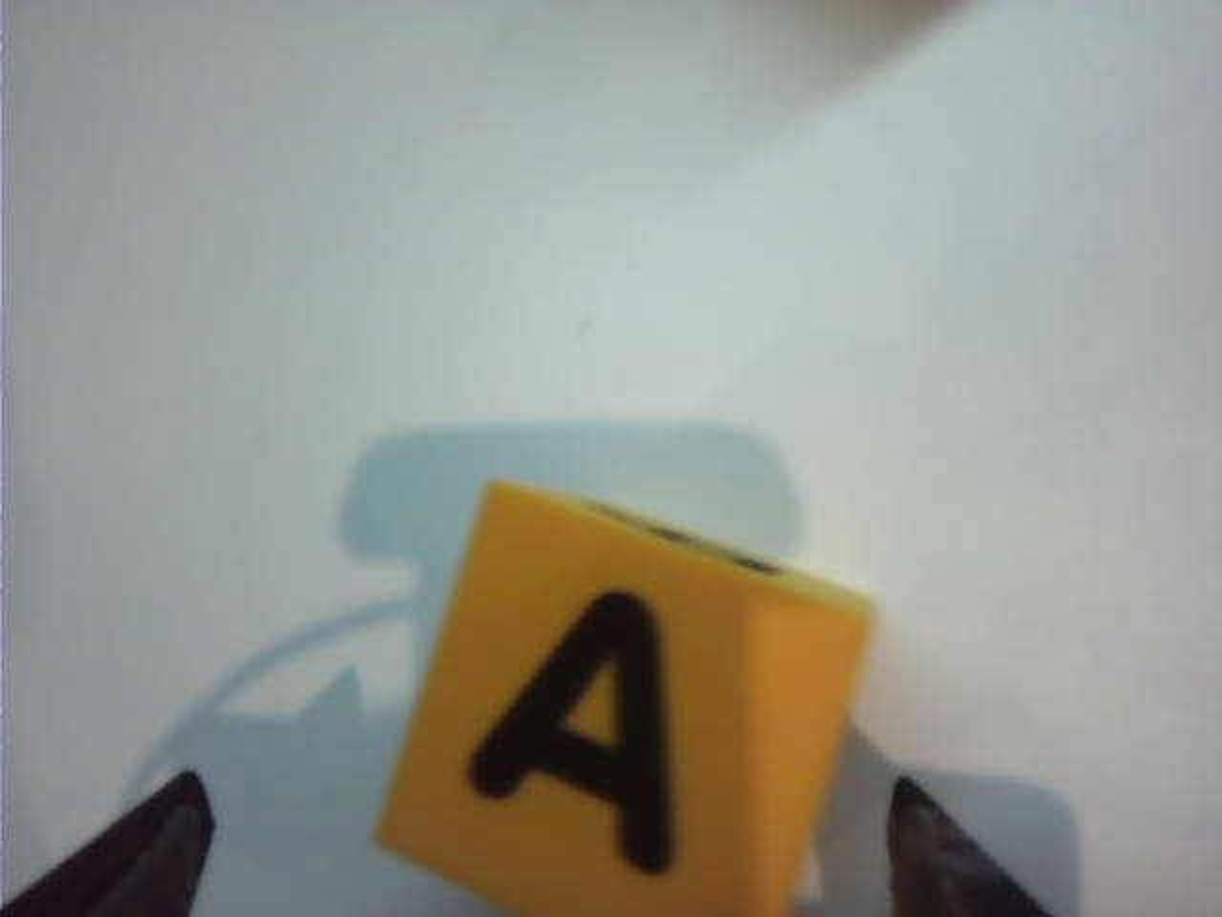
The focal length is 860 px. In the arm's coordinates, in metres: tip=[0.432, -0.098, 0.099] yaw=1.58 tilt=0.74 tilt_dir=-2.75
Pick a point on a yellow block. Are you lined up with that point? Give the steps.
Yellow block: pixel (621, 734)
Where the gripper would land if it went straight down: (558, 800)
Error right in the picture ≈ 0.007 m
Error up in the picture ≈ 0.007 m
Picture right, in the arm's axes = (cos(yaw), sin(yaw)) = (cos(1.58), sin(1.58)) = (-0.009, 1.000)
Picture up, in the arm's axes = (-sin(yaw), cos(yaw)) = (-1.000, -0.009)
Move = error right × picture right + error up × picture up = 0.007 × (-0.009, 1.000) + 0.007 × (-1.000, -0.009) = (-0.007, 0.007) m
Target = tip + move = (0.432, -0.098) + (-0.007, 0.007) = (0.425, -0.091) m
Distance to move = √((-0.007)² + 0.007²) = 0.010 m
Lined up (within 0.02 m)? 0.010 < 0.02, so yes
